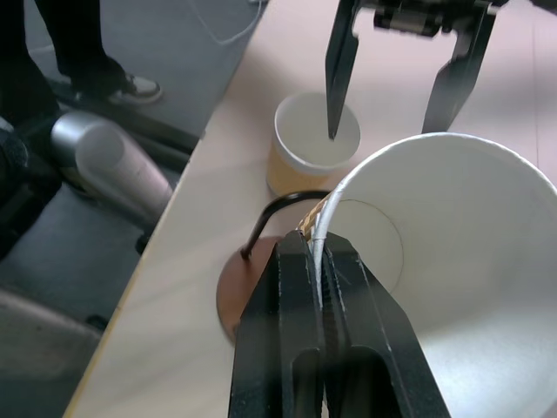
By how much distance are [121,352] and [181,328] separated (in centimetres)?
4.6

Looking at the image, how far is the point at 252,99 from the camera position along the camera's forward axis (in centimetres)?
37.2

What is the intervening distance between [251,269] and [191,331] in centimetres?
6.9

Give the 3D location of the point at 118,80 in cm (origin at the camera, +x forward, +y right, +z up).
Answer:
(115.6, -52.7, 44.0)

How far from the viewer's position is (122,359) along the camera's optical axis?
25.7cm

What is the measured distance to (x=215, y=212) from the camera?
31.3cm

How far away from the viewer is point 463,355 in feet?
0.384

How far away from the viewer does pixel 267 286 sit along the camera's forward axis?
2.75 inches

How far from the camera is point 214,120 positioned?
0.349m

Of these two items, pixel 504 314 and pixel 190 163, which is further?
pixel 190 163

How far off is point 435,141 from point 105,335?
27.0cm

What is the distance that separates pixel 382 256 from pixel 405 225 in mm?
18

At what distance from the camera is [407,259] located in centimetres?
15.2

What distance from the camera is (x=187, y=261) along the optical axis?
11.51 inches

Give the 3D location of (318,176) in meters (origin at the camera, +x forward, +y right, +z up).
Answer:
(0.275, 0.035, 0.027)

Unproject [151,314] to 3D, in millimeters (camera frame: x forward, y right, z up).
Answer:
(272, -97, -83)

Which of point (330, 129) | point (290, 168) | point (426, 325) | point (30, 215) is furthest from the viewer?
point (30, 215)

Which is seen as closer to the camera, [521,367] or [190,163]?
[521,367]

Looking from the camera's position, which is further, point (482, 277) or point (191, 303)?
point (191, 303)

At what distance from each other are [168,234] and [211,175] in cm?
6.9

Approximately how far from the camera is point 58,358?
0.420 metres

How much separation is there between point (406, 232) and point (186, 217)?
208mm

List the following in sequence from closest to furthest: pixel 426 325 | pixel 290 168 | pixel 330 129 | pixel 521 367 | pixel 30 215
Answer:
pixel 521 367, pixel 426 325, pixel 330 129, pixel 290 168, pixel 30 215
